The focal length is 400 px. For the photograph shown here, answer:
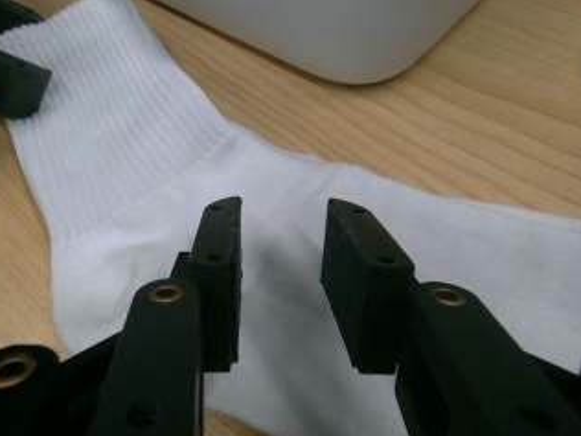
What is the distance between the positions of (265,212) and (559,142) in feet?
0.355

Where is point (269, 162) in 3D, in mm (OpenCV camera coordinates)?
(-8, -20, 147)

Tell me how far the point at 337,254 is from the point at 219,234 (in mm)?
28

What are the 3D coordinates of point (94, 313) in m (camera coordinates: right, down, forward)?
(-0.062, 0.030, 0.120)

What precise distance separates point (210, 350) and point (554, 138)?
145mm

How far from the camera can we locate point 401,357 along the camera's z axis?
0.076 metres

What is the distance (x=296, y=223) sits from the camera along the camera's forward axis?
0.130m

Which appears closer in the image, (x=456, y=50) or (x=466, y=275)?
(x=466, y=275)

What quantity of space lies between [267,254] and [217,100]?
3.23 inches

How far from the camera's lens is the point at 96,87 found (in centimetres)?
16.6

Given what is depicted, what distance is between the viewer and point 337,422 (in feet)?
0.344

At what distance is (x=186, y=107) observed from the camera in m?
0.156

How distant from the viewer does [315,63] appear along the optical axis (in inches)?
6.25

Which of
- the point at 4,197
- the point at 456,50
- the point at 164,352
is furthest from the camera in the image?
the point at 456,50

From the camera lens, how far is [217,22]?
0.178 m

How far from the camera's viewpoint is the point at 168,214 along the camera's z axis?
5.27 inches

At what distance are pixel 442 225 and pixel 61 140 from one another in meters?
0.147

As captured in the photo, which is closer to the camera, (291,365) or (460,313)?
(460,313)

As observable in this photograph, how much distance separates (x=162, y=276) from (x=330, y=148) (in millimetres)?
79

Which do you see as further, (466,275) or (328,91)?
(328,91)

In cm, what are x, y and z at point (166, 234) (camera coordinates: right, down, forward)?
(-4.0, 0.5, 12.5)

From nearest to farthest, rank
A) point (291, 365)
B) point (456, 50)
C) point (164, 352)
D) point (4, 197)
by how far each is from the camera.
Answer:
1. point (164, 352)
2. point (291, 365)
3. point (4, 197)
4. point (456, 50)

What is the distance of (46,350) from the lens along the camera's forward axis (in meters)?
0.055
